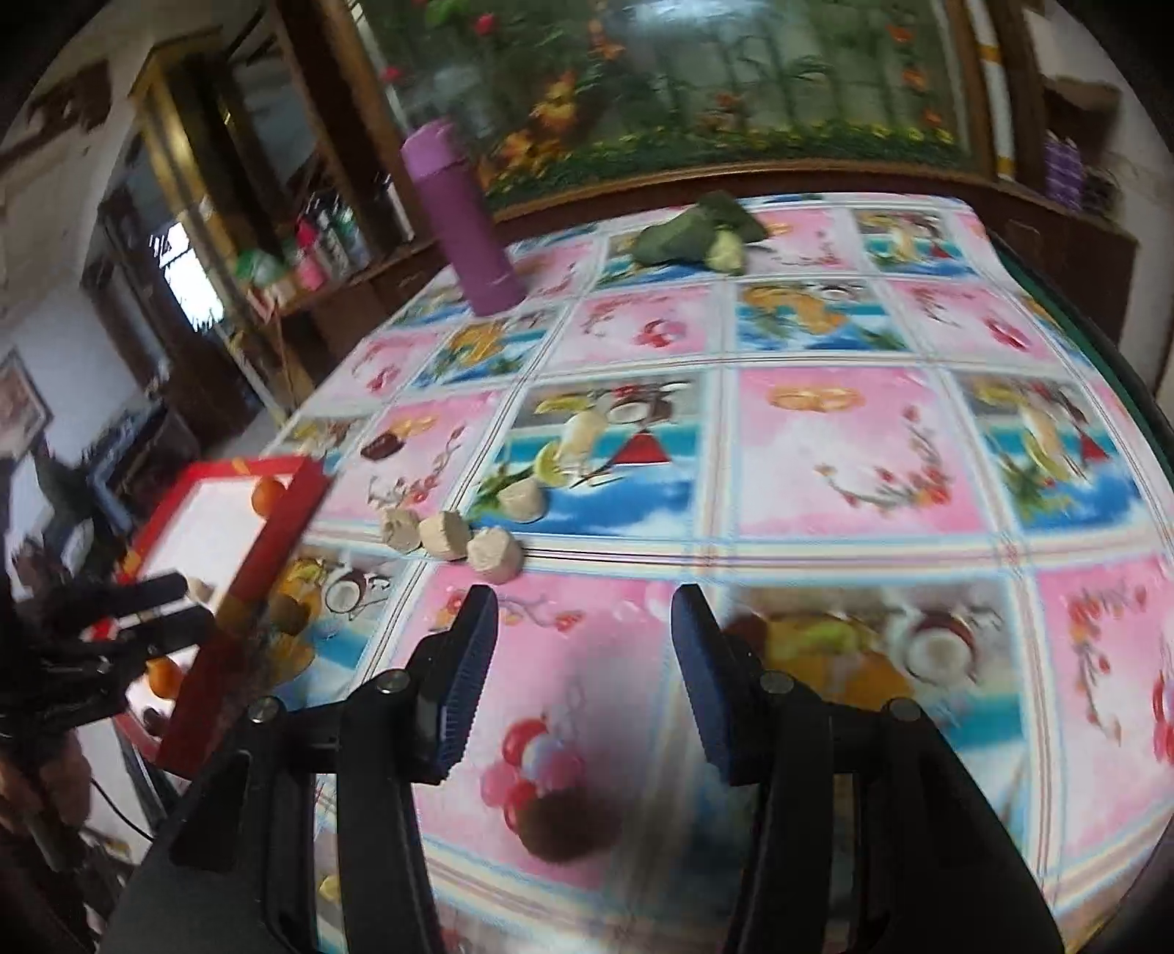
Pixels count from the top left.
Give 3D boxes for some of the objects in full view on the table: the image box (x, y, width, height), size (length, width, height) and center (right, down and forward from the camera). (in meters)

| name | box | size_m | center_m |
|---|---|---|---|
| beige cork piece | [467, 528, 57, 56] | [0.022, 0.021, 0.018] | [-0.042, 0.039, 0.205] |

